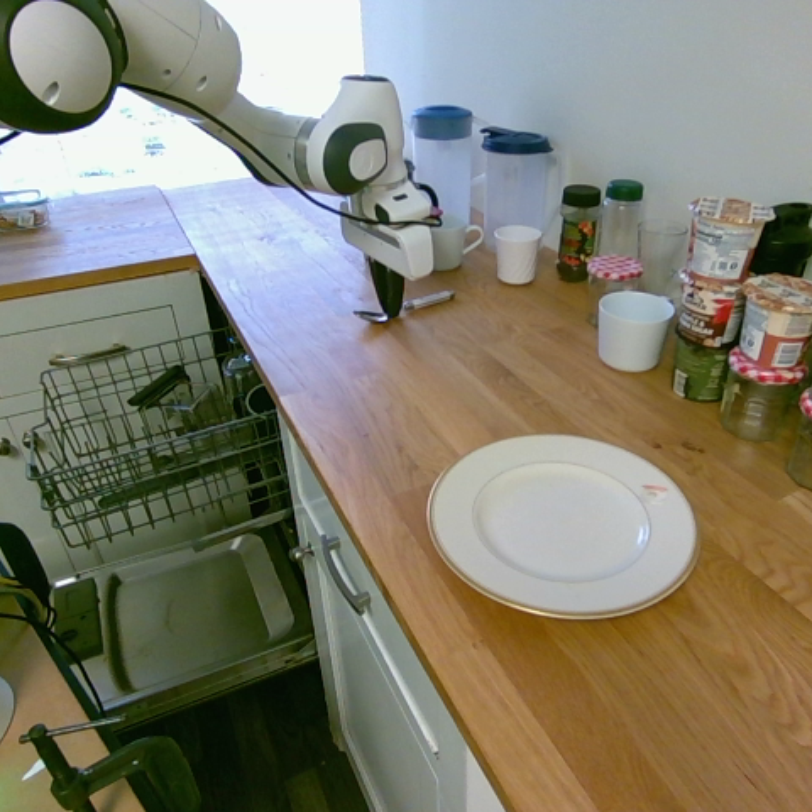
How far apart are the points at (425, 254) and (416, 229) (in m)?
0.04
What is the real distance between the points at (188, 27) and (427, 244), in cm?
40.6
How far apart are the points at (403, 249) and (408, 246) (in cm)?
0.9
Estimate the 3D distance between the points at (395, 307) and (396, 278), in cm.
5.2
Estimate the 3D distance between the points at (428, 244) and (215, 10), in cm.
38.6
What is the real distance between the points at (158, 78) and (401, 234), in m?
0.37
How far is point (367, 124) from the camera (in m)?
0.80
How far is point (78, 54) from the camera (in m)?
0.44
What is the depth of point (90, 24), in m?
0.44
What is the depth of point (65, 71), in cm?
43.4
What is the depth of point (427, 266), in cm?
91.4
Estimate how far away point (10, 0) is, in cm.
40.6
